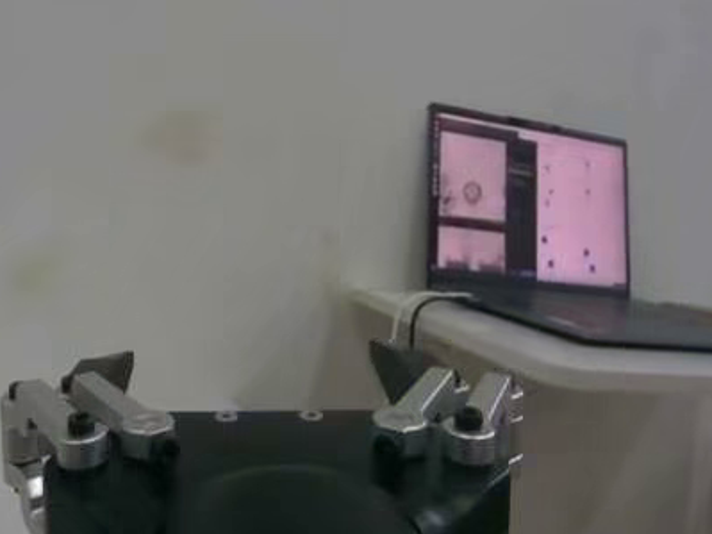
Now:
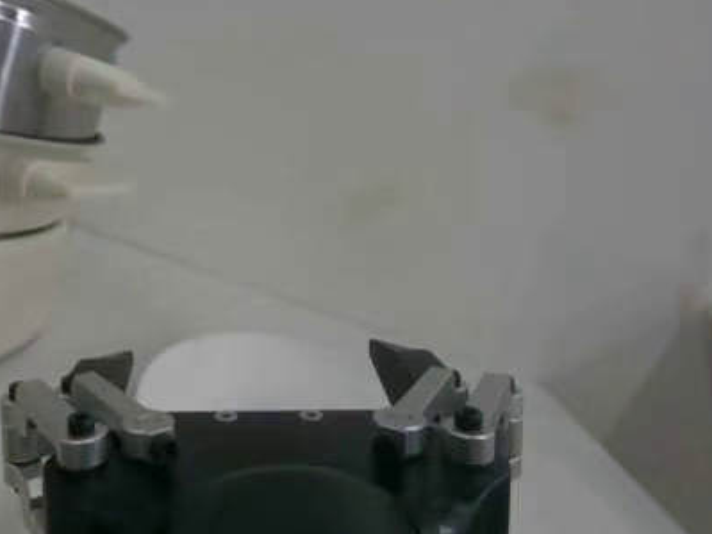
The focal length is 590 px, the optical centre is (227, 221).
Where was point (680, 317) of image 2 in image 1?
[331, 305]
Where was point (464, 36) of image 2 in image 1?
[85, 96]
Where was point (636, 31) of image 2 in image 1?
[233, 71]
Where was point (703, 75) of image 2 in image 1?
[295, 101]
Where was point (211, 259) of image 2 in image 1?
out of view
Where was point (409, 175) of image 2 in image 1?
[65, 237]
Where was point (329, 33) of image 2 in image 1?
out of view
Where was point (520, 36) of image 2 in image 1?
[136, 89]
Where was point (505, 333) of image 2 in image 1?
[194, 362]
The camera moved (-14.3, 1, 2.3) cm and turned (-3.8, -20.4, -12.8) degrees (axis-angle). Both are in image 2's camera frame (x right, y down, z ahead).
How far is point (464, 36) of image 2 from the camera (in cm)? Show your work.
Match in image 1: (85, 96)
Lens distortion: small
Without the rotation = (85, 96) rotated by (3.8, 20.4, 12.8) degrees = (332, 51)
Parallax in x = 332 - 464 = -132 px
Pixels from centre = 332 - 227 = 105 px
Depth = (focal length * move right - pixels from centre * move ahead) / parallax = (590 * (-14.3) - 105 * 2.3) / (-132) = (-8437 - 241.5) / (-132) = -8678.5 / (-132) = 65.7 cm
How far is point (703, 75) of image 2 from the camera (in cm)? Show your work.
Match in image 1: (295, 101)
Lens distortion: too large to triangulate
Depth by eye: about 62.7 cm
